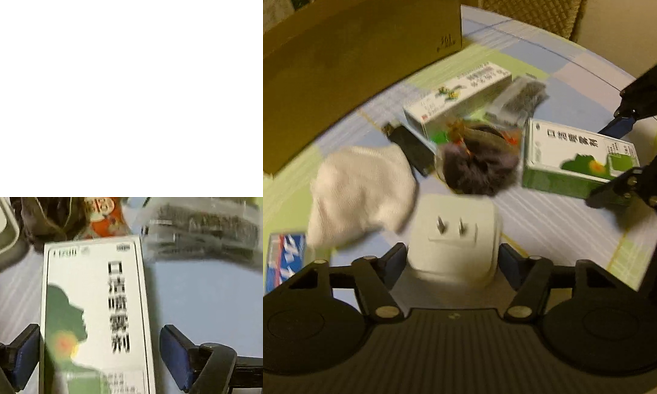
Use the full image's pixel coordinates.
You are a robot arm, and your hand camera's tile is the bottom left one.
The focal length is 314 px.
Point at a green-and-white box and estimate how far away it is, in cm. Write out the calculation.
Location: (98, 326)
Endpoints: (40, 329), (149, 326)
Size in pixels = sqrt((149 - 40)^2 + (329 - 326)^2) = 109 px
True size ≈ 4.9 cm
Depth = focal length * true size / size in pixels = 314 * 4.9 / 109 = 14.1 cm
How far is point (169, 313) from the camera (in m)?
0.185
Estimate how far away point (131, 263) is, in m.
0.167
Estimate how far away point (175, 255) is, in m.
0.204
